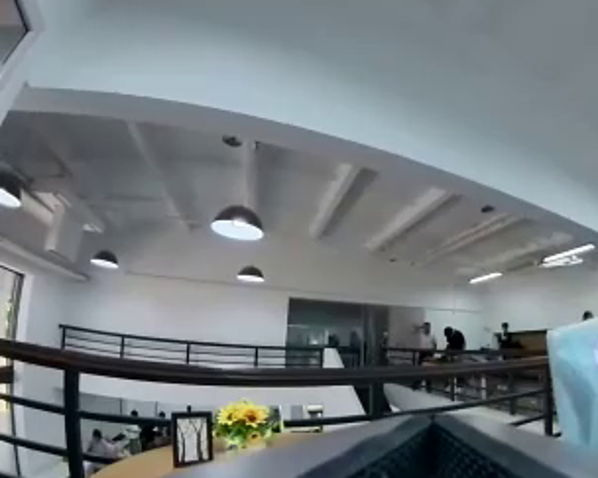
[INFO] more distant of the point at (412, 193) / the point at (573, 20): The point at (412, 193).
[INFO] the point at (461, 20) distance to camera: 2.02 metres.
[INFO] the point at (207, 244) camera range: 6.33 metres.
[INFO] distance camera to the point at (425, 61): 1.91 metres.
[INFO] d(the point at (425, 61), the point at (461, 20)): 0.72 metres.
